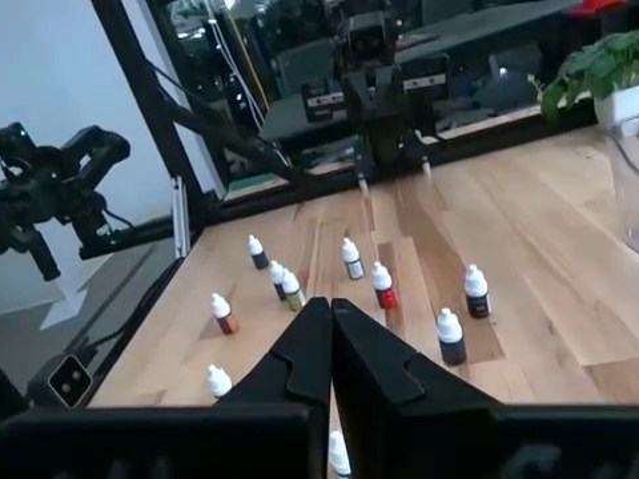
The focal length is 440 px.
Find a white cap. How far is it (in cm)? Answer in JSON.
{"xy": [449, 321], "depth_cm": 32.9}
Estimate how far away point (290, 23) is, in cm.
331.6
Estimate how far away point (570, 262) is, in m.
0.404
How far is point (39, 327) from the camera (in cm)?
252.6
